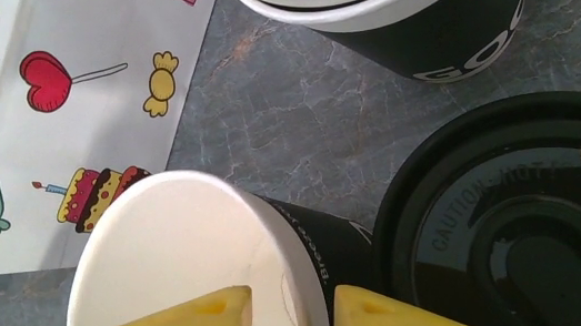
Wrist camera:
Q1. Would a gripper entering from the right border of the photo reach the black lid seen at [511, 215] sooner than one entering from the left border?
A1. yes

Q2. Starting at the coffee cup seen at [168, 248] in the picture, which direction, right or left, leads horizontally to the black lid seen at [511, 215]?
A2. right

Q3. Which fits the blank to make this false, farther from or closer to: 'the coffee cup seen at [168, 248] is ___ the camera than the black lid seen at [511, 215]'?
A3. closer to

Q4. With one ping from a sonar on the camera, would it pick up the echo off the black lid seen at [511, 215] before the one off the coffee cup seen at [168, 248]?
A4. yes

Q5. If you push the coffee cup seen at [168, 248] sideways from its right side, as seen from the camera, does it move toward the gripper or away from the gripper?
A5. away from the gripper

